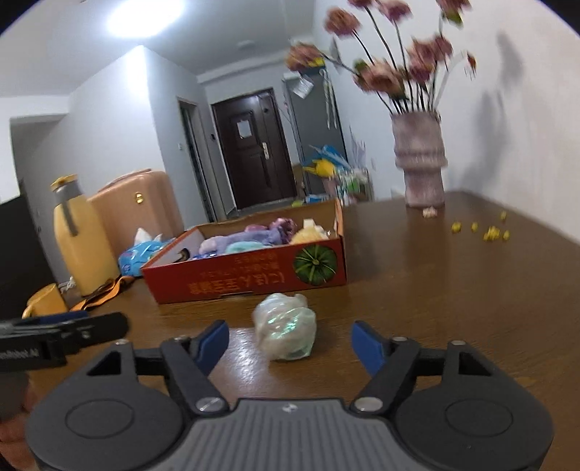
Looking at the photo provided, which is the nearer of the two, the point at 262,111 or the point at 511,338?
the point at 511,338

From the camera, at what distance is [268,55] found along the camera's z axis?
3919mm

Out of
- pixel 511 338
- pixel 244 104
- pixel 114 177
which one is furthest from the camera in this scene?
pixel 244 104

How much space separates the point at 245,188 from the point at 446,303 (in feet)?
16.09

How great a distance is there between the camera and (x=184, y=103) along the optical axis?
136.66 inches

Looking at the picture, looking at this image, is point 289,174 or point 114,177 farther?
point 289,174

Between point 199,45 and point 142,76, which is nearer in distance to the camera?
point 142,76

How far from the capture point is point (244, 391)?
0.22m

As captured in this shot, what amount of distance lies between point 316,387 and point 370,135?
191.1 centimetres

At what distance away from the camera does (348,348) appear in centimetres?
24.5

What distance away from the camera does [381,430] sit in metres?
0.04

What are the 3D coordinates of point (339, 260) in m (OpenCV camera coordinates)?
(0.064, 0.032, 0.347)

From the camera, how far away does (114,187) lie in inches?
25.14

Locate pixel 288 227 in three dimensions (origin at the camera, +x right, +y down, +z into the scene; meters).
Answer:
(-0.002, -0.017, 0.542)

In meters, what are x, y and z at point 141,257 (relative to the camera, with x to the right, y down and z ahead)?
(-0.347, 0.045, 0.567)

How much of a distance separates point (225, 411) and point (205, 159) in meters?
4.44

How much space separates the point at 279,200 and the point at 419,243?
4.64m

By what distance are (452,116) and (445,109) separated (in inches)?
2.05

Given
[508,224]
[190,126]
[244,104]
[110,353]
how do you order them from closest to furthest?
[110,353] → [508,224] → [190,126] → [244,104]

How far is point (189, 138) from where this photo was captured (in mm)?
3649

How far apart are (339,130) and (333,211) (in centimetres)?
273.9

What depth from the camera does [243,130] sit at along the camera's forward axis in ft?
15.23

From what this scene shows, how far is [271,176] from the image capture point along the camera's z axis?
489.2cm
